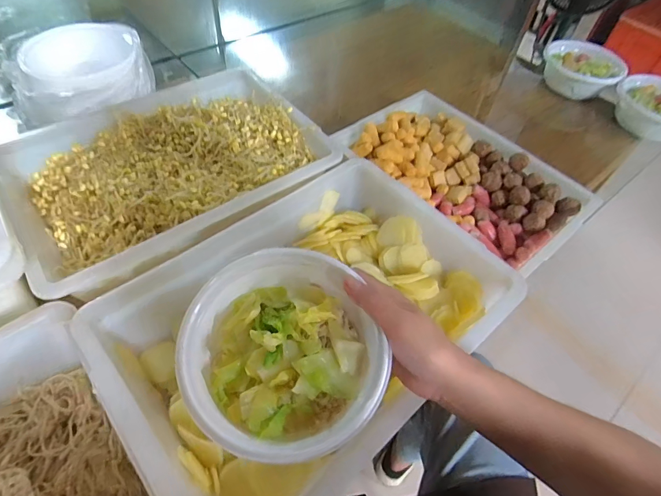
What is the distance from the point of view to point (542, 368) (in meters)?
1.284

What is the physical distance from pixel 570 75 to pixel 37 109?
881 millimetres

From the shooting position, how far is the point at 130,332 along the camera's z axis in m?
0.422

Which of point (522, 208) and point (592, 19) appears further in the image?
point (592, 19)

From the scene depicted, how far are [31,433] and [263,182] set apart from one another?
0.356 m

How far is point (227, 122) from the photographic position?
59.3cm

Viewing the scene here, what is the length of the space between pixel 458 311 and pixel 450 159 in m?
0.242

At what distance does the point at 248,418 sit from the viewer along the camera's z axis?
0.944 ft

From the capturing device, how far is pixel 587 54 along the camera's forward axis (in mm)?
694

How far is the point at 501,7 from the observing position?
3.925 ft

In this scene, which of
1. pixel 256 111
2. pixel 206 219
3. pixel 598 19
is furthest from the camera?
pixel 598 19

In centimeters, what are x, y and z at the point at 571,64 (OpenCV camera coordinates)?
(44.0, -33.5, 71.5)

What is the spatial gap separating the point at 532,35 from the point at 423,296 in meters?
1.208

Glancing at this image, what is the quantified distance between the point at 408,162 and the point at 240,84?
0.308 metres

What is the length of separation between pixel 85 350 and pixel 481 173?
20.70 inches

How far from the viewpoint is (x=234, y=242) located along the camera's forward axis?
1.544 feet

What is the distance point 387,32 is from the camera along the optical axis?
934mm

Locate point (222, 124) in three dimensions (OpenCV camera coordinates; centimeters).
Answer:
(-16.0, -18.3, 57.4)

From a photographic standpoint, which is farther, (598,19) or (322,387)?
(598,19)

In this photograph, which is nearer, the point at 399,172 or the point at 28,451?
the point at 28,451

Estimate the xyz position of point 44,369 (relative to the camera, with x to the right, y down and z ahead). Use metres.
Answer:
(-0.294, 0.124, 0.395)

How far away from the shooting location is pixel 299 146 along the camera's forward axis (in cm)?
56.5

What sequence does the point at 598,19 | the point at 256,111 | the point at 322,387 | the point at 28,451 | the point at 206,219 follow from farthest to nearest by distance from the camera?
the point at 598,19 → the point at 256,111 → the point at 206,219 → the point at 28,451 → the point at 322,387
